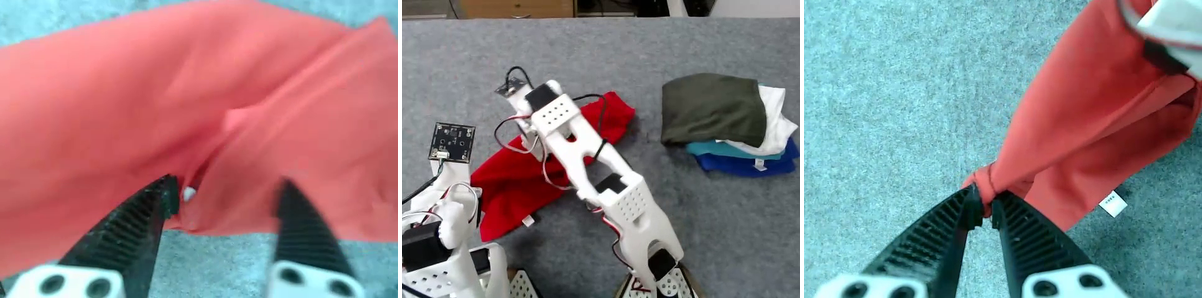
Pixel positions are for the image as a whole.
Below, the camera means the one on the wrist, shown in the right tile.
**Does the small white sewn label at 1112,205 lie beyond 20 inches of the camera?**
no

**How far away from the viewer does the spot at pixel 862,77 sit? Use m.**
0.292 meters

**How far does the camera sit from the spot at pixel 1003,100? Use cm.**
25.9 centimeters

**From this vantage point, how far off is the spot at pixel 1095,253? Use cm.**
23.6 centimeters

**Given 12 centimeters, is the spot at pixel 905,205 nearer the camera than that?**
no

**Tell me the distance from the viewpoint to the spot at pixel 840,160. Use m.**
0.295 meters

